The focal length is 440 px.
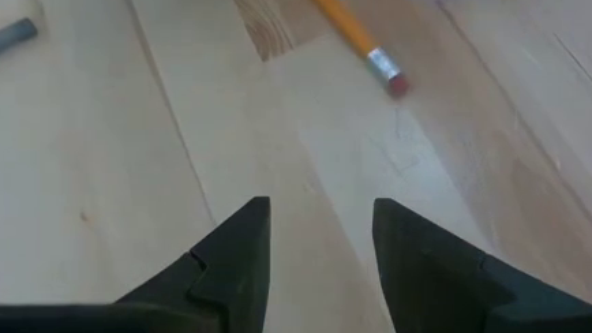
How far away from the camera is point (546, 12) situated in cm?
17.8

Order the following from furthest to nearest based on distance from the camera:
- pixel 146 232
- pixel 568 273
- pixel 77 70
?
pixel 77 70 → pixel 146 232 → pixel 568 273

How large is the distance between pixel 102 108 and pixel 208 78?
0.049 meters

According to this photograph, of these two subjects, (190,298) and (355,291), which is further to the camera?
(355,291)

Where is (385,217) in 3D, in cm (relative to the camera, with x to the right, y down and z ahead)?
(1.9, 1.1, 9.6)

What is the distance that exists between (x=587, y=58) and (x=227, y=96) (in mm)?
143

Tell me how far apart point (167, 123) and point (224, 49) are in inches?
1.61

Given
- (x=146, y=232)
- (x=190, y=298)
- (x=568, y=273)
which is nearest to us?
(x=190, y=298)

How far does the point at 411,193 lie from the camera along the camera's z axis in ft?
0.546

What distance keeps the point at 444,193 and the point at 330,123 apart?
50mm

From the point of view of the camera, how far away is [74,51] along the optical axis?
0.664ft

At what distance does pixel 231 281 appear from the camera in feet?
0.216

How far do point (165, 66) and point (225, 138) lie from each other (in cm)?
4.6

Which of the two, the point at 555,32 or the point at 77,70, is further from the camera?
the point at 77,70

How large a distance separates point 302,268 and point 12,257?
0.119 m

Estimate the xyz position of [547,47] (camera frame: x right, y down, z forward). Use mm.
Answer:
(99, -47, 174)

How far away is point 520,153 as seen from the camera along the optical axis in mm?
165

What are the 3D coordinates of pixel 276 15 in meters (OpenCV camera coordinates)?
(-0.009, -0.067, 0.194)

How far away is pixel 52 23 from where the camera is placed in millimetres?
208

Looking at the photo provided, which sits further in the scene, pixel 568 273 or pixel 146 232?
pixel 146 232

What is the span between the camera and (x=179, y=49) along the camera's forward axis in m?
0.195

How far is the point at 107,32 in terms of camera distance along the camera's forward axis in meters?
0.203

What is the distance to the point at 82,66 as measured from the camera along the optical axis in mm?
200
